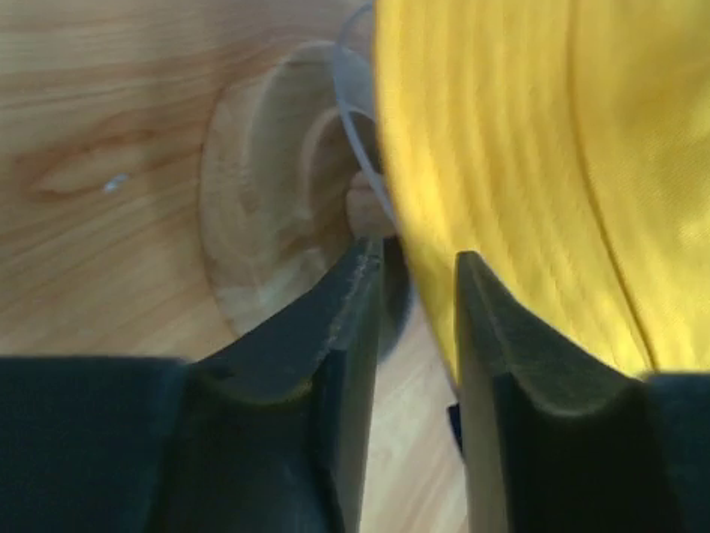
Question: In image terms, is the yellow hat left of the end effector?
A: Yes
B: No
Answer: B

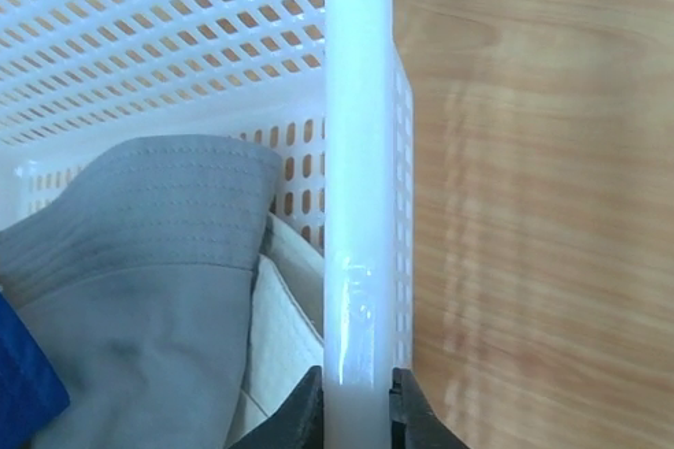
Question: In image terms, is the grey fabric hat at <125, 264> left of the end effector?
A: No
B: Yes
Answer: B

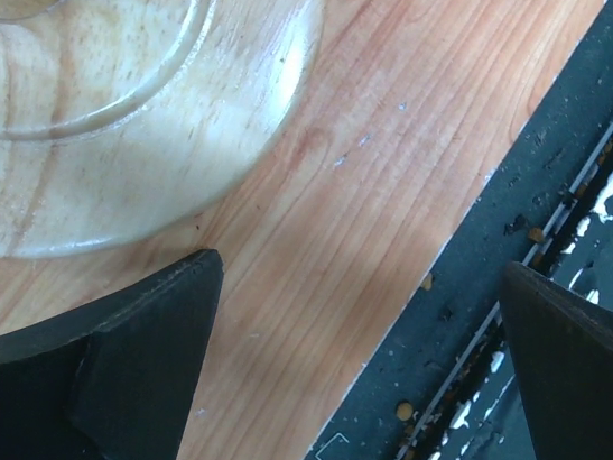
Question: In image terms, is the wooden stand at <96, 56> left of the end effector?
A: Yes
B: No
Answer: A

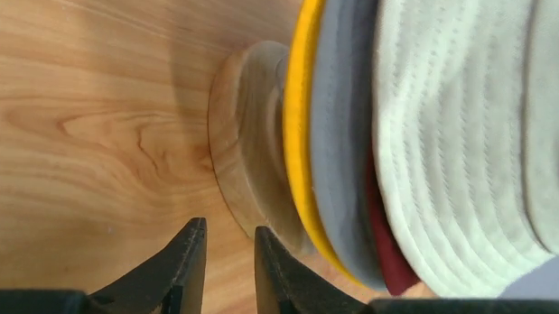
Question: In image terms, is the beige hat left of the end effector?
A: No
B: Yes
Answer: A

